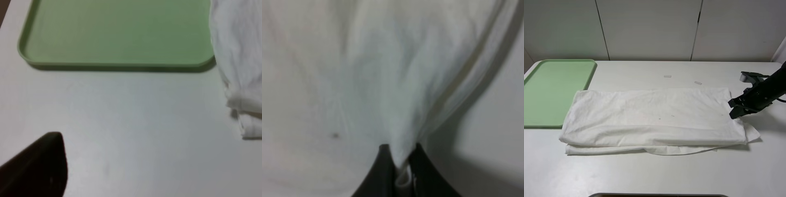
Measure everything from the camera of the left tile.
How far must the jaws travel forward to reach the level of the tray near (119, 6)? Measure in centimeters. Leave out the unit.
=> 33.9
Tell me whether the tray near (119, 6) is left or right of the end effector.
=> left
